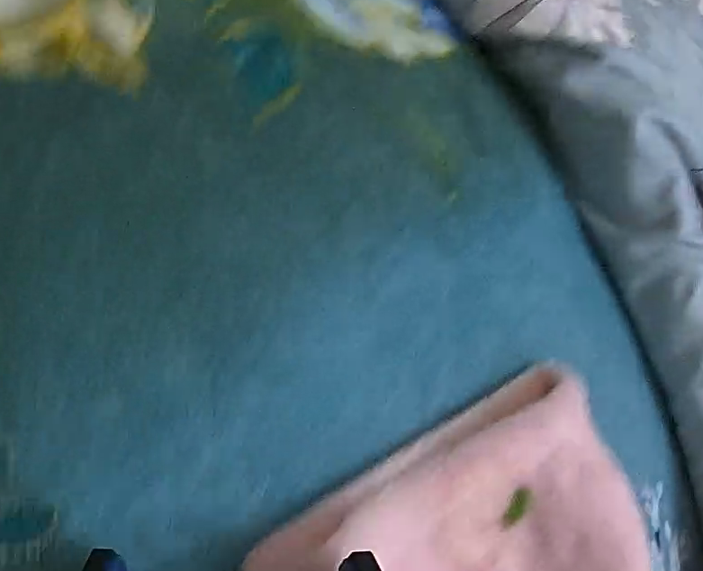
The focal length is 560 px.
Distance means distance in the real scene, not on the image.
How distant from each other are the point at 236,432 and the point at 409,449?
5.8 centimetres

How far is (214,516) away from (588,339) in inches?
8.15

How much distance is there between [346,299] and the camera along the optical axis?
0.578 feet

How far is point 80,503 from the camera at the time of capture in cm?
10.9

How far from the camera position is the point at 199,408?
0.443 feet

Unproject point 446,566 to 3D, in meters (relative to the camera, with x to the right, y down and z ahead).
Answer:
(0.033, 0.086, 0.159)

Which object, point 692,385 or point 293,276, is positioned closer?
point 293,276

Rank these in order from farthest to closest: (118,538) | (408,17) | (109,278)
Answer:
(408,17)
(109,278)
(118,538)

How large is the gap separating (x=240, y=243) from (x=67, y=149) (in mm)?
58

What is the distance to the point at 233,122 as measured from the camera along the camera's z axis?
17.9 centimetres

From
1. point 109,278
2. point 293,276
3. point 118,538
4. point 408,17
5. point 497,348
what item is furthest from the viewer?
point 408,17

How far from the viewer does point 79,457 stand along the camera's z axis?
4.45 inches

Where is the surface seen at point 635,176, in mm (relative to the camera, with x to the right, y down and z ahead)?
(162, -69, 283)

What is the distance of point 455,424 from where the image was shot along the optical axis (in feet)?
0.601

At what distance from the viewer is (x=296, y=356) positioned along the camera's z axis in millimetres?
158

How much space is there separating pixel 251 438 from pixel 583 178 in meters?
0.252

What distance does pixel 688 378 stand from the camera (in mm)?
286

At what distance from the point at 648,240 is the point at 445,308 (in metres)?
0.164

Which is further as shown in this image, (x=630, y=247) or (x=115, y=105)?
(x=630, y=247)

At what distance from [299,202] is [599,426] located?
176 mm

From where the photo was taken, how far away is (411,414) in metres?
0.175

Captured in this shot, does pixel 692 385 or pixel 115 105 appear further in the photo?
pixel 692 385

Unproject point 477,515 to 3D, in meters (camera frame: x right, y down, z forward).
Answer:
(0.045, 0.074, 0.172)
